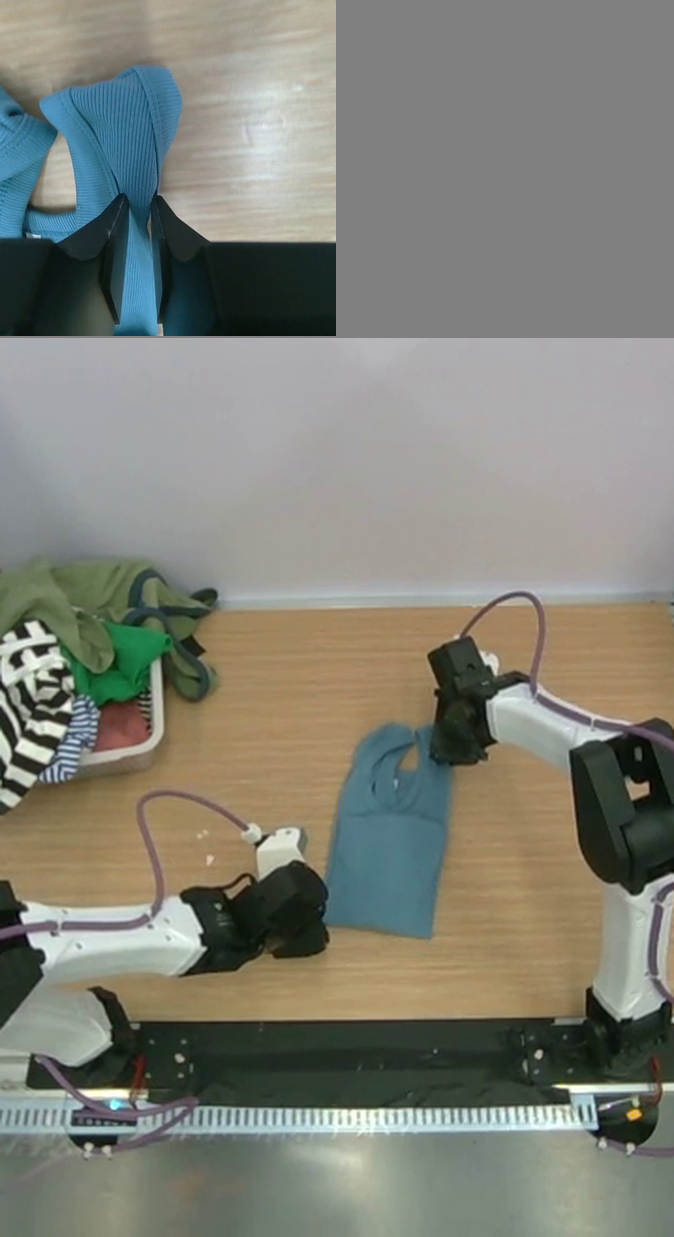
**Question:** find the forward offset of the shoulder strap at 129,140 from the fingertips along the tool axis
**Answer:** 1.3 cm.

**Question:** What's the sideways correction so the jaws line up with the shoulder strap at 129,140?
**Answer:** Left by 0.4 cm.

